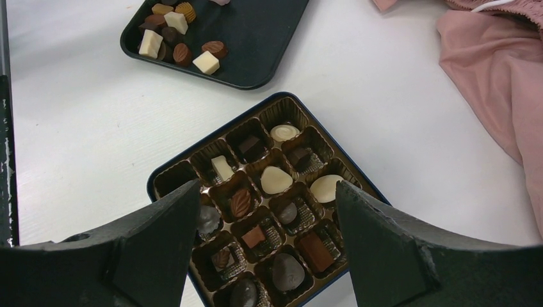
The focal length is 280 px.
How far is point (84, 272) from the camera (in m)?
0.056
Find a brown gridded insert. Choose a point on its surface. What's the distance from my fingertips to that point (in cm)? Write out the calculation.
Where the fingertips would meet: at (267, 185), depth ≈ 15.0 cm
Brown gridded insert: at (282, 112), depth ≈ 31.8 cm
Forward = object depth - fingertip depth = 31.8 - 15.0 = 16.8 cm
Right of the fingertips ≈ 1.5 cm
Down from the fingertips ≈ -6.5 cm
Distance = √(forward² + right² + down²) = √(16.8² + 1.5² + (-6.5)²) = 18.1 cm
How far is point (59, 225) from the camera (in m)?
0.328
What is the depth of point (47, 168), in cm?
35.7
